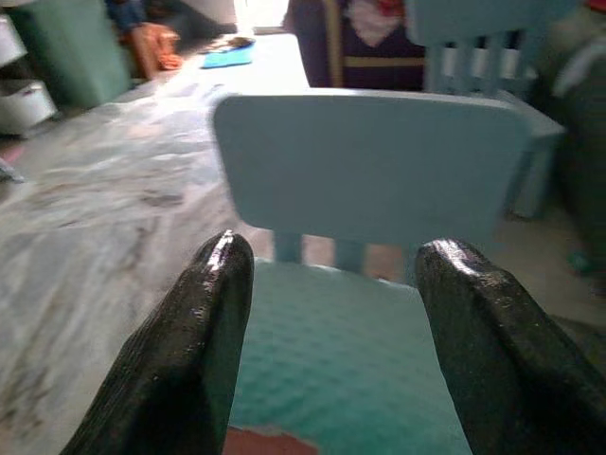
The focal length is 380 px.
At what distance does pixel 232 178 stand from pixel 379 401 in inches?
12.92

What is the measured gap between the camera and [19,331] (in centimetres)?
105.9

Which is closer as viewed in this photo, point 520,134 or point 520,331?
point 520,331

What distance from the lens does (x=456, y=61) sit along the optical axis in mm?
1117

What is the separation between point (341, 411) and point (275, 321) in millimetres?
120

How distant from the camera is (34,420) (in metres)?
0.873

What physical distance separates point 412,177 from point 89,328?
0.966m

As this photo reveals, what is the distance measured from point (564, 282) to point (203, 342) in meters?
1.133

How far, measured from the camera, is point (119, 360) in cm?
6.3

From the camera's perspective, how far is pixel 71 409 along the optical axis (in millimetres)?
880

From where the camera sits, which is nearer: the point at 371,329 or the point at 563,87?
the point at 371,329

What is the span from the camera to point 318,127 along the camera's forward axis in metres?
0.459

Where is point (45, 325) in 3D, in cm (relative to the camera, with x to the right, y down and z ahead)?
(-69.8, 27.5, 106.3)

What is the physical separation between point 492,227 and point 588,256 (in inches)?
28.21

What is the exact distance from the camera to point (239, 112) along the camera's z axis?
480 millimetres

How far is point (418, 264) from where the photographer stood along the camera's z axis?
0.108 m

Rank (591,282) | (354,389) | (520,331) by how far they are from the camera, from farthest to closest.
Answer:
(591,282)
(354,389)
(520,331)

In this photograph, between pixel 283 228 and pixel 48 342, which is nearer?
pixel 283 228

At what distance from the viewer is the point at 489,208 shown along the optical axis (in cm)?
44.3

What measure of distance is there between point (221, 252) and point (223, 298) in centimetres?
1.6

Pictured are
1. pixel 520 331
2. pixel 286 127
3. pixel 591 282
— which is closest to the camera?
pixel 520 331

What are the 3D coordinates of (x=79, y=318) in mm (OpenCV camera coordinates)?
(-610, 258, 1066)

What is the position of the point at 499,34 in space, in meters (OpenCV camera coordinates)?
(0.550, -0.528, 1.072)
